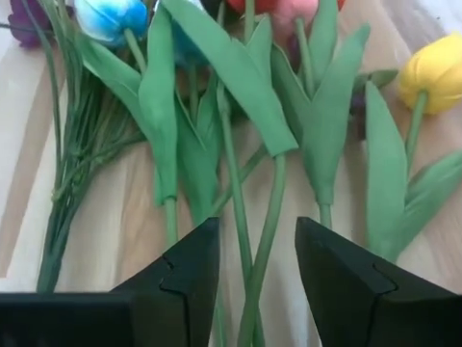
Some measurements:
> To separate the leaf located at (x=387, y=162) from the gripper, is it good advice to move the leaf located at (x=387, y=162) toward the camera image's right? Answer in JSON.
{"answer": "yes"}
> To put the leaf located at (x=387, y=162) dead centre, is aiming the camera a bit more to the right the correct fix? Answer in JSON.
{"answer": "yes"}
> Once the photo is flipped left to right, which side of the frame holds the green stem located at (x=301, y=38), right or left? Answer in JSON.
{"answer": "left"}
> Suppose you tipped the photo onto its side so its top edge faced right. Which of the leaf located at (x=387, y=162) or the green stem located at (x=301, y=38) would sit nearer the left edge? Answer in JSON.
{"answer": "the leaf"}
